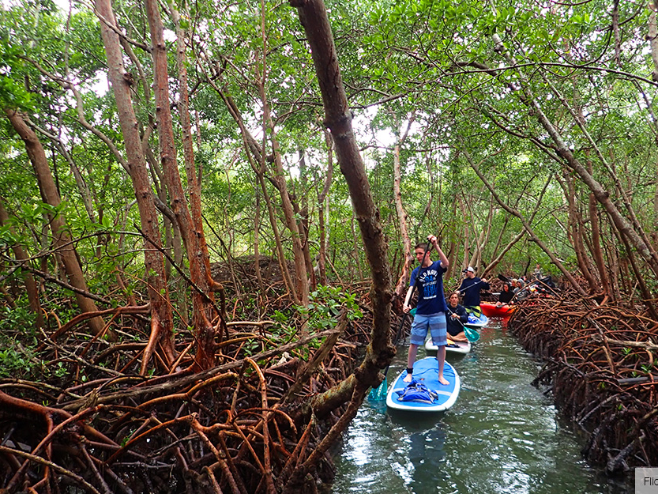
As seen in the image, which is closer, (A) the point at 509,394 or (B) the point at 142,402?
(B) the point at 142,402

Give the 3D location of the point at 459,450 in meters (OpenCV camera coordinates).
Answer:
(1.43, 2.23, 4.80)

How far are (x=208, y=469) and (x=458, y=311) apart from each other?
7827mm

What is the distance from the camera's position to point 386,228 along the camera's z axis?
46.4ft

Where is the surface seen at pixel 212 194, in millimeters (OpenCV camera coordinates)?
(-3034, -1371, 11227)

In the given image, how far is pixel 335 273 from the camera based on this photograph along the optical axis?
11215 millimetres

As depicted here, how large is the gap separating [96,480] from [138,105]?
5376 mm

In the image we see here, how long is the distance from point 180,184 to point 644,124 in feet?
32.8

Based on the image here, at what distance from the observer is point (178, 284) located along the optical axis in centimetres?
536

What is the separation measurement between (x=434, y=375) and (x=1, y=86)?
6120 millimetres

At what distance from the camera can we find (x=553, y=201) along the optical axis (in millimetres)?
18417

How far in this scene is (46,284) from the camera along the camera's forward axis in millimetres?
6225

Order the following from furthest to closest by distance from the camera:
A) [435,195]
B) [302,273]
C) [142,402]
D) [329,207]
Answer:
[435,195] → [329,207] → [302,273] → [142,402]

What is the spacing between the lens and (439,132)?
6.99 meters

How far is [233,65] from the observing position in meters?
6.00

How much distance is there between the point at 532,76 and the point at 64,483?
4.70m

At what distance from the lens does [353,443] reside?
502 centimetres

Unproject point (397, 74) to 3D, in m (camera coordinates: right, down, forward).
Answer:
(0.70, -1.77, 4.48)

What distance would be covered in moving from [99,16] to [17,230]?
2.05 m

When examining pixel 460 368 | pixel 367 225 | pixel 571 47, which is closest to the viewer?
pixel 367 225

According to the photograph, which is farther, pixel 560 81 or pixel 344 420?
pixel 560 81

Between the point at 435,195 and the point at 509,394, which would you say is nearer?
the point at 509,394

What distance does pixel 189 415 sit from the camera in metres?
2.83
